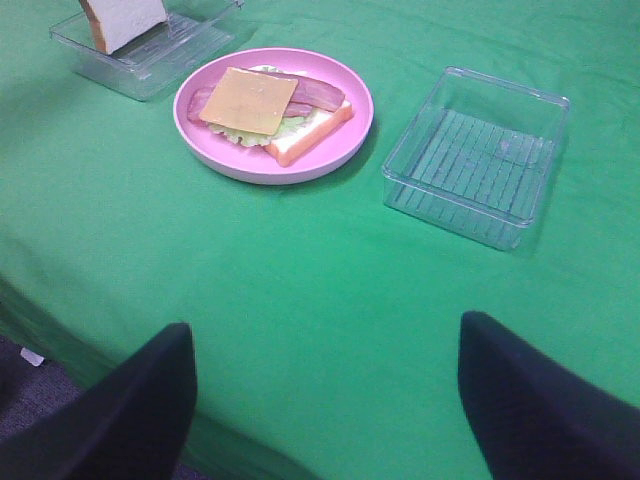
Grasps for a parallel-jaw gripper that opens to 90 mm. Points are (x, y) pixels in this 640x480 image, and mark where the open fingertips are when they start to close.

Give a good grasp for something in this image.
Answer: [[416, 104], [441, 112]]

